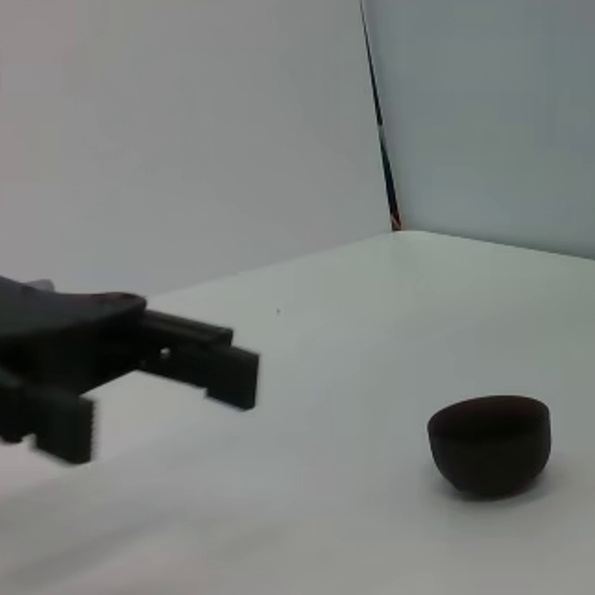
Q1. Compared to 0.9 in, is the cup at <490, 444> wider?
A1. yes

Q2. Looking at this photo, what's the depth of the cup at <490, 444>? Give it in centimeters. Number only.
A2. 44.4

